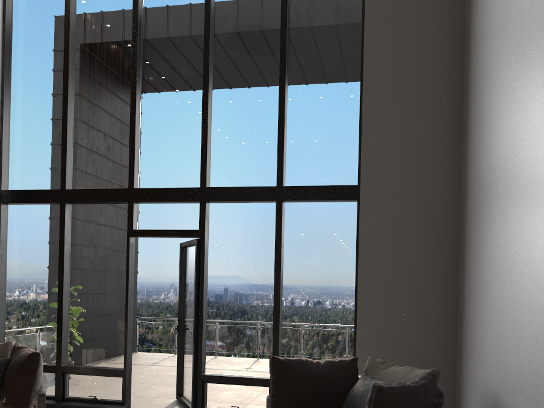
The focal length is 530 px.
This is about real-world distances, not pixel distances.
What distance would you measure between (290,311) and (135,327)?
20.6 ft

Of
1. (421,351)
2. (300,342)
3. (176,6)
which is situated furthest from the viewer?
(176,6)

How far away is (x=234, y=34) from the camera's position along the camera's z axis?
6183 mm

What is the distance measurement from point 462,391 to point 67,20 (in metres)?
5.90

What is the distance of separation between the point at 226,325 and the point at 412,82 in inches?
124

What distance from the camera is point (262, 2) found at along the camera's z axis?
6.17 m

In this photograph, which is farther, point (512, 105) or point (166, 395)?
point (166, 395)

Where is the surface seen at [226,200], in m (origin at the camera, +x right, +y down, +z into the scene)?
(-0.49, -0.03, 5.80)

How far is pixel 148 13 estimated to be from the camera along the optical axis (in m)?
6.45

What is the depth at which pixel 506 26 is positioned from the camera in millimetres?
3401

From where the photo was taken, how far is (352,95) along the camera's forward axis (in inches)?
228

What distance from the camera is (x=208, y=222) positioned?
591cm

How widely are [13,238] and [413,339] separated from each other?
481 cm

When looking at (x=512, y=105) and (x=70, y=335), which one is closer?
(x=512, y=105)

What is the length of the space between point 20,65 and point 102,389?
4.02m

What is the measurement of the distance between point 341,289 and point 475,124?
207cm

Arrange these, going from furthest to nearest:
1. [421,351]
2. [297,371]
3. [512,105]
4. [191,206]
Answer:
[191,206] > [421,351] > [297,371] > [512,105]

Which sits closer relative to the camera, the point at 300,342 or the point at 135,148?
the point at 300,342

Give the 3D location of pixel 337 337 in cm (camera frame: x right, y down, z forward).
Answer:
(70, 140, 541)

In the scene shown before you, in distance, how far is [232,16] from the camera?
6219mm

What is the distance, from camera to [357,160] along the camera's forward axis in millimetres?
5662

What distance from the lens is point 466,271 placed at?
451 cm

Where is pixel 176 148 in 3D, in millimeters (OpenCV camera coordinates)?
(-1075, -613, 6130)
